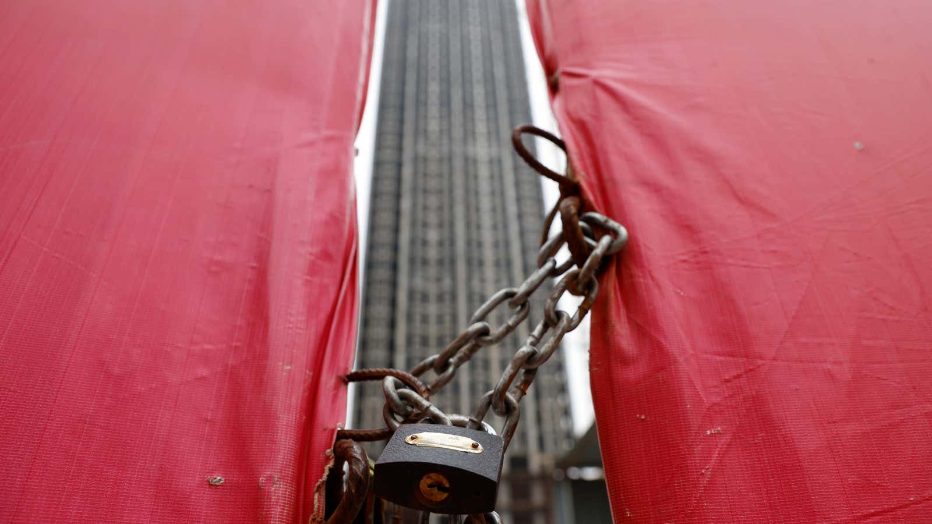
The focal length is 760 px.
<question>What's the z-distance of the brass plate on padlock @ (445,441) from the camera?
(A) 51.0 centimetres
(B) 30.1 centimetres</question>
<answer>B</answer>
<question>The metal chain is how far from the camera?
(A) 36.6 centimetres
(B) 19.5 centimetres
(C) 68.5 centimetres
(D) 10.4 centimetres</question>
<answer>A</answer>
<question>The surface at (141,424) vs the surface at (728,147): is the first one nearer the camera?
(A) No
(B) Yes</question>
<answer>B</answer>
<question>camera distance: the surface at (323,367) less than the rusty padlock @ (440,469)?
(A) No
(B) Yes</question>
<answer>A</answer>
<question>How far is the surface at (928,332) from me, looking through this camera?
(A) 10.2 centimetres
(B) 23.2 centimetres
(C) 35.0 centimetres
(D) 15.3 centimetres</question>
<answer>C</answer>
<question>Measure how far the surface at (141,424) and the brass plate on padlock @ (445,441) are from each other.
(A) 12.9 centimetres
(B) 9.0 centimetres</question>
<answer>A</answer>
